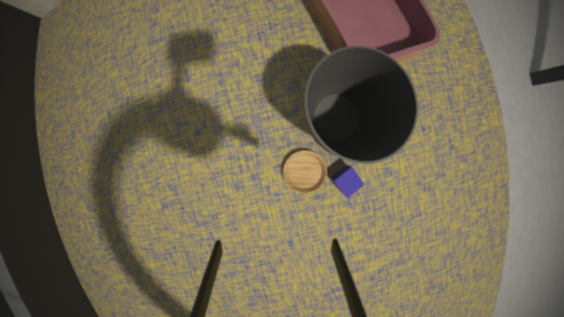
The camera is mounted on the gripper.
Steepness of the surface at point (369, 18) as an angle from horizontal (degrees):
0
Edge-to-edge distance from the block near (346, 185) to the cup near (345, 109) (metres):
0.021
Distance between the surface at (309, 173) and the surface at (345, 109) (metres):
0.090
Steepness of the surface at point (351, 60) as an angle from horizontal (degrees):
88
